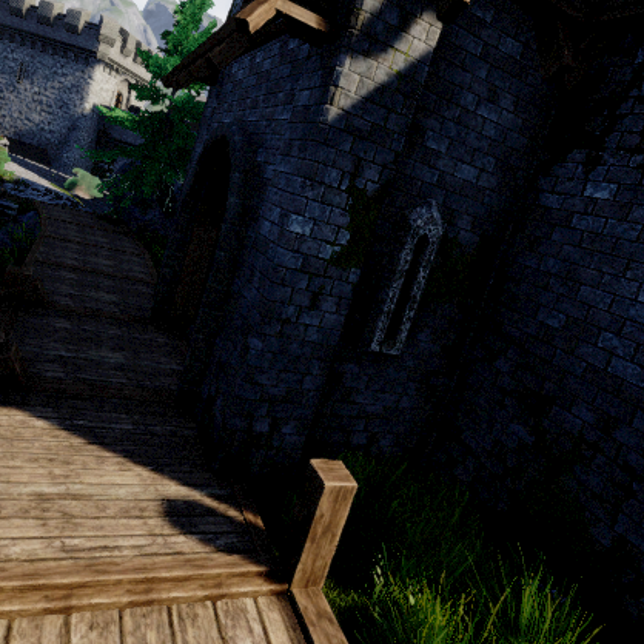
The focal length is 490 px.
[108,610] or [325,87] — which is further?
[325,87]

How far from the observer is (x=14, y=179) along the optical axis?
21.8 m

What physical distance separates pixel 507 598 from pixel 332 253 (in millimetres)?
3610

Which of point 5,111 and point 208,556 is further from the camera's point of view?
point 5,111

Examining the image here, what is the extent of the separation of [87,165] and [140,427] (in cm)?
4292

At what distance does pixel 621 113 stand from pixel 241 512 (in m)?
5.83

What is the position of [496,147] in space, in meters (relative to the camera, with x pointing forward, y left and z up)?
(5.86, -2.12, 2.15)

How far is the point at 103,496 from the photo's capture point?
474cm

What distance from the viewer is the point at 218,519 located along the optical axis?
496 centimetres

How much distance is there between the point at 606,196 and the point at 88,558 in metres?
5.98

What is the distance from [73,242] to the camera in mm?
13463

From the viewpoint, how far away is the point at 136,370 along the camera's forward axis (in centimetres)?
736

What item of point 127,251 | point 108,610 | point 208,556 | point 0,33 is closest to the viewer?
point 108,610

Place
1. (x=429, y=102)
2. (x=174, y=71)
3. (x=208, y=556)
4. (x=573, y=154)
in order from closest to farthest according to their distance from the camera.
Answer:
(x=208, y=556) < (x=429, y=102) < (x=573, y=154) < (x=174, y=71)

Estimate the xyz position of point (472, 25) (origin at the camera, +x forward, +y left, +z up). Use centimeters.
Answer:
(516, -166, 329)

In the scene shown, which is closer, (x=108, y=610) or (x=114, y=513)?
(x=108, y=610)

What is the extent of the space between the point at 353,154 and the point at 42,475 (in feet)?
14.1

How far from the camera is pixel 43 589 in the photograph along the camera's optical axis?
3734mm

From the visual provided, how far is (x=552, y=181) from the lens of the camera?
232 inches

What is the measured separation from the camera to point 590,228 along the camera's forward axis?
540cm

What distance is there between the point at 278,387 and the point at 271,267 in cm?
134

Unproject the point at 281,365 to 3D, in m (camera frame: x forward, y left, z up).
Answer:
(5.43, 0.45, -0.44)

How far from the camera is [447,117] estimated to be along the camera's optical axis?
5.43 metres
